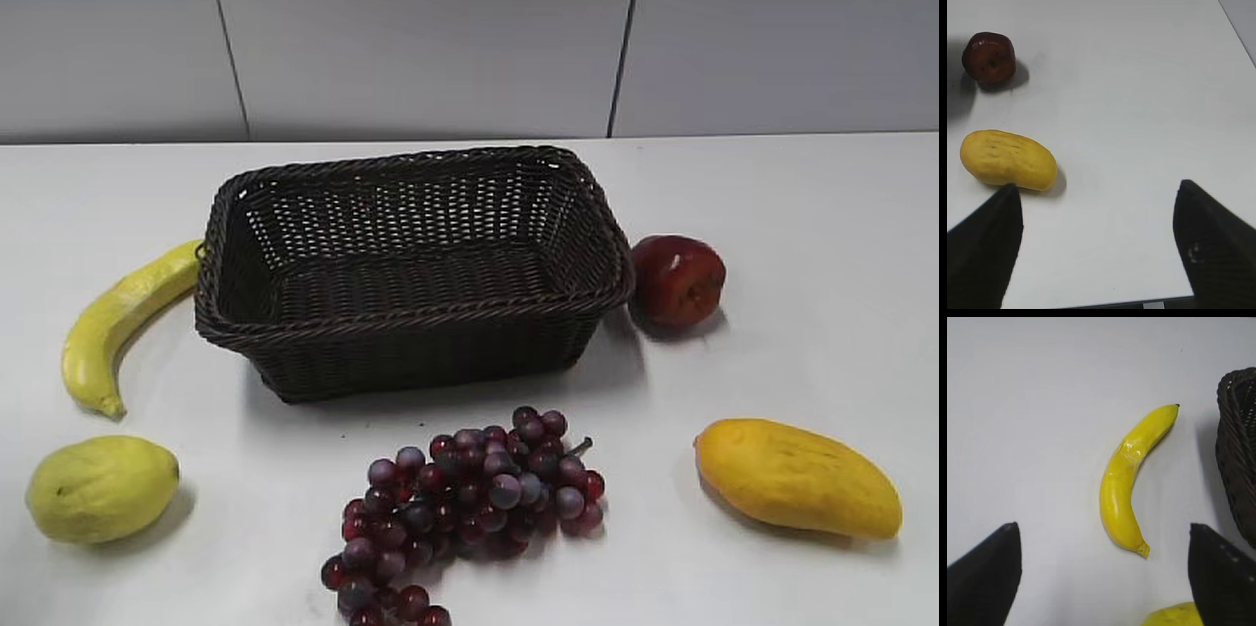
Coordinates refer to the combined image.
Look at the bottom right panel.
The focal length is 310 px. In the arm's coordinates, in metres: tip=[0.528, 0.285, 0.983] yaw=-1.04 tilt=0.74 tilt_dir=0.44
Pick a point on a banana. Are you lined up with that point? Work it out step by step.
Banana: at (1128, 481)
Going straight down, the gripper lands at: (1083, 573)
Offset right in the picture ≈ 0.045 m
Offset up in the picture ≈ 0.095 m
Picture right, in the arm's axes = (cos(yaw), sin(yaw)) = (cos(-1.04), sin(-1.04)) = (0.506, -0.862)
Picture up, in the arm's axes = (-sin(yaw), cos(yaw)) = (0.862, 0.506)
Move = offset right × picture right + offset up × picture up = 0.045 × (0.506, -0.862) + 0.095 × (0.862, 0.506) = (0.105, 0.009) m
Target = tip + move = (0.528, 0.285) + (0.105, 0.009) = (0.633, 0.294) m
Length of the move = √(0.105² + 0.009²) = 0.105 m
Lined up (within 0.02 m)? 0.105 ≥ 0.02, so no
